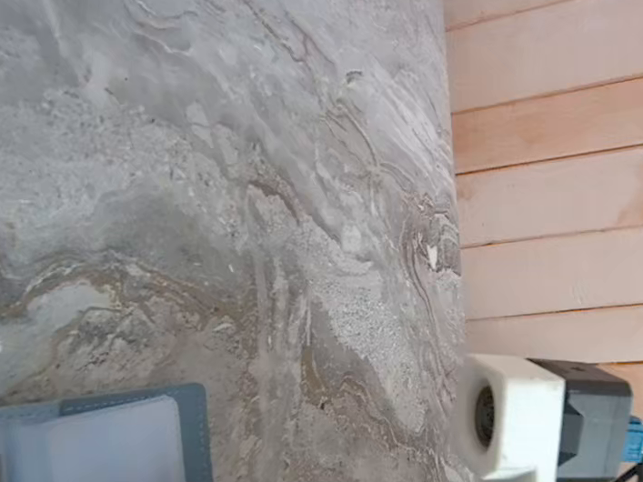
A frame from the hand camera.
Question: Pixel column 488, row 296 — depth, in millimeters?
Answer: Somewhere near 604 mm.

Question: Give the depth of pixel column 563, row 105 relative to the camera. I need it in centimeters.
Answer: 57.5 cm, roughly.

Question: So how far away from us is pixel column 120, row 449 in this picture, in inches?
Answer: I'd estimate 7.8 in.

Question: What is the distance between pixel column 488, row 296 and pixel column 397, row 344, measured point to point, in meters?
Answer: 0.230 m or so.

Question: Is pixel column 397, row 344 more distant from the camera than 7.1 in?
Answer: Yes

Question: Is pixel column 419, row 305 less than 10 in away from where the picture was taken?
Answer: No

